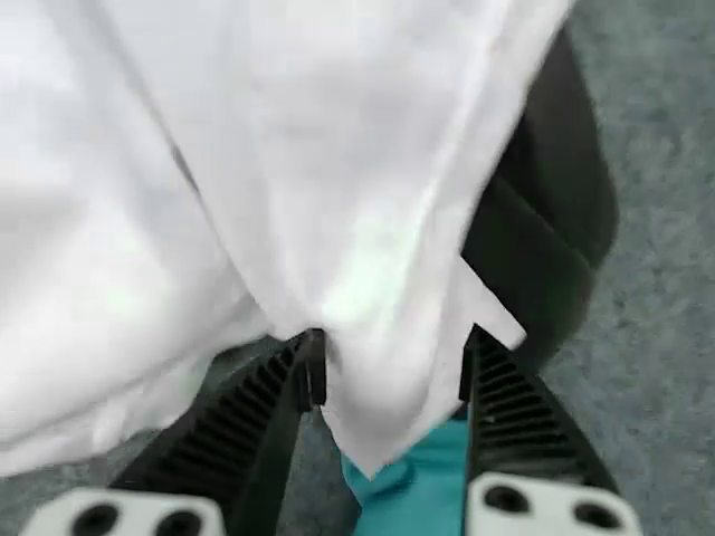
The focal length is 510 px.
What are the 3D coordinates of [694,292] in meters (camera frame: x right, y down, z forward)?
(0.132, 0.012, 0.193)

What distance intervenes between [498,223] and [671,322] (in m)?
0.082

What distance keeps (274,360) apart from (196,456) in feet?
0.101

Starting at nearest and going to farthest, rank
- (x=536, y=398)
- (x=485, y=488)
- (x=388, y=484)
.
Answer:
1. (x=485, y=488)
2. (x=536, y=398)
3. (x=388, y=484)

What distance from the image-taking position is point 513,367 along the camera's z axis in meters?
0.107

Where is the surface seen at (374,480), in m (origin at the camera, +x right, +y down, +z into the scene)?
(0.011, 0.077, 0.177)

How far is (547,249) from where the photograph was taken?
0.174m

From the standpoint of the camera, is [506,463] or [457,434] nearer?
[506,463]

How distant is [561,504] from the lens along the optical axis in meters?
0.072

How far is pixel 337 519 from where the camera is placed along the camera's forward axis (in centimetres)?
17.9

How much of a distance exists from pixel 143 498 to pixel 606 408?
174 millimetres

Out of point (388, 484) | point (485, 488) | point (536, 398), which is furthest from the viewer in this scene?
point (388, 484)

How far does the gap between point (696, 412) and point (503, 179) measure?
0.127 m

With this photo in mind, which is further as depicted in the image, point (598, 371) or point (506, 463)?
point (598, 371)

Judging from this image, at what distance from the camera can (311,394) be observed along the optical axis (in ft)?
0.395

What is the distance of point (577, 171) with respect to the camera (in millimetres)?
171

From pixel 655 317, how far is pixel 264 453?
164 millimetres

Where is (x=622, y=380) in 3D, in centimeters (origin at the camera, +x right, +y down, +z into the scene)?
(10.3, 4.4, 19.0)

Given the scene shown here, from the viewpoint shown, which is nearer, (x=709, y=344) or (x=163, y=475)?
(x=163, y=475)

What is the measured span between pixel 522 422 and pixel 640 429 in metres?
0.136

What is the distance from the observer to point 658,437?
19.8 centimetres

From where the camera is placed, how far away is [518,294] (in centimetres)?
17.5

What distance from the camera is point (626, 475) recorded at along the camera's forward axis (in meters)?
0.198
